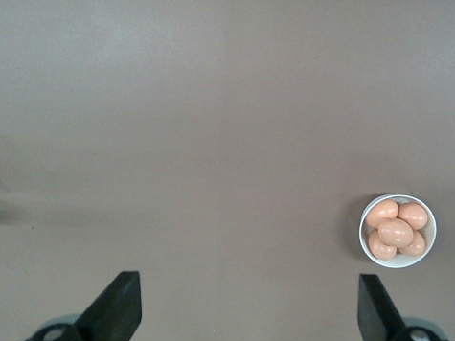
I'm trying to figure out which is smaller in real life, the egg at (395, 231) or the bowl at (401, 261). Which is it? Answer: the egg
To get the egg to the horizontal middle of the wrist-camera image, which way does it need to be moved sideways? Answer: left
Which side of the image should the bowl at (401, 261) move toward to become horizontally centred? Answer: left
